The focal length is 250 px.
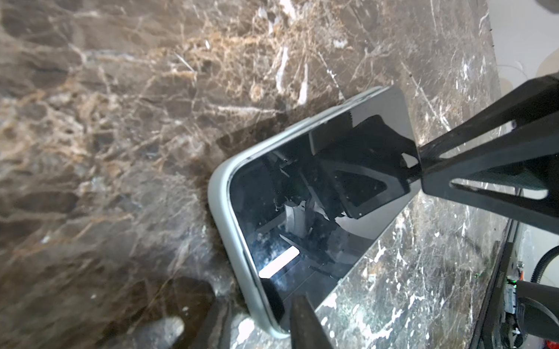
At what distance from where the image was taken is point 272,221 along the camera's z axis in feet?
0.338

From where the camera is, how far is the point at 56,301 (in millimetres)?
65

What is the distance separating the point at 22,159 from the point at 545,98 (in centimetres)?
24.6

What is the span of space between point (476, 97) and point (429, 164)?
0.921 ft

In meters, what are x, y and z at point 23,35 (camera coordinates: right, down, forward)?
(-0.070, -0.036, 0.062)

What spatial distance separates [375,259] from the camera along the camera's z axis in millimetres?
176

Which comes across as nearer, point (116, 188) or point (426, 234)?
point (116, 188)

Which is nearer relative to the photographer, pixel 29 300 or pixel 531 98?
pixel 29 300

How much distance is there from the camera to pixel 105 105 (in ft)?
0.245

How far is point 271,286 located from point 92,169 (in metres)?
0.074

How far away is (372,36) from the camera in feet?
0.619

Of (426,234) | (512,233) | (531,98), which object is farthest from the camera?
(512,233)

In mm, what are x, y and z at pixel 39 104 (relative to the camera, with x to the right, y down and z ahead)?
(-67, -18, 64)

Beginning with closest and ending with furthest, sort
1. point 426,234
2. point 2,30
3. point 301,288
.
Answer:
point 2,30 → point 301,288 → point 426,234

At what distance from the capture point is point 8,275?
0.059 m

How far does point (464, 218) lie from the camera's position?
1.014 feet

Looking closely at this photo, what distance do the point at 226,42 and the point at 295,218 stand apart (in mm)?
78

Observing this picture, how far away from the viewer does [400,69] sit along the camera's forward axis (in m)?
0.218

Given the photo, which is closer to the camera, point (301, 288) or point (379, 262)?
point (301, 288)

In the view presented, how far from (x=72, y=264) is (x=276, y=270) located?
0.069 meters

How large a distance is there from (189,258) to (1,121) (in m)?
0.065

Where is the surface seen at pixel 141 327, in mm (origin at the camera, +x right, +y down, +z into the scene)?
(-45, 47, 79)

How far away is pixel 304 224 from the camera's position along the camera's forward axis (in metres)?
0.115
